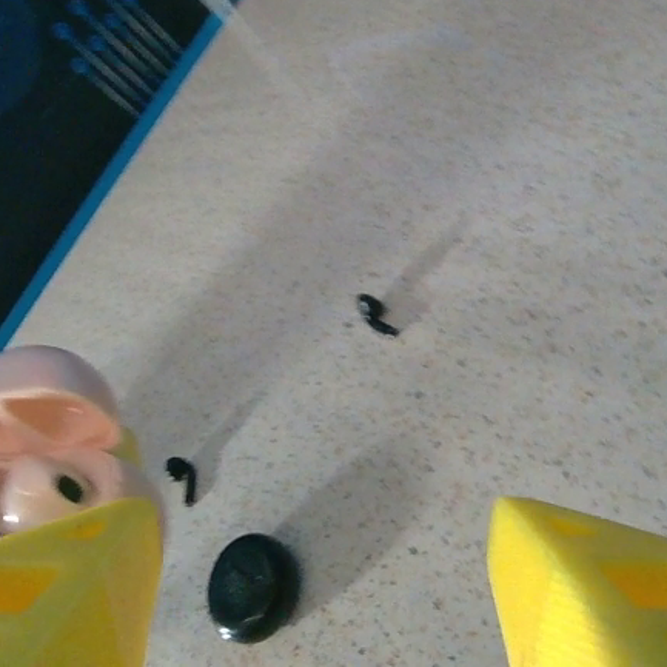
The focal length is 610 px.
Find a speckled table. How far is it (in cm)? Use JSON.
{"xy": [558, 205], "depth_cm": 30.9}
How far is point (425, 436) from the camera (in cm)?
28.8
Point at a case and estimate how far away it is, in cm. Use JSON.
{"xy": [20, 453], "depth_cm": 11.8}
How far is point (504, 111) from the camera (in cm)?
36.8
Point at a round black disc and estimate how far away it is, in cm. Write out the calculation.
Location: (253, 586)
Opposite edges: (209, 577), (297, 599)
Size in pixels = √((297 - 209)² + (599 - 577)²) = 91 px
True size ≈ 4.6 cm
Depth = focal length · true size / size in pixels = 610 · 4.6 / 91 = 30.8 cm
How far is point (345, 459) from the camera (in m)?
0.309
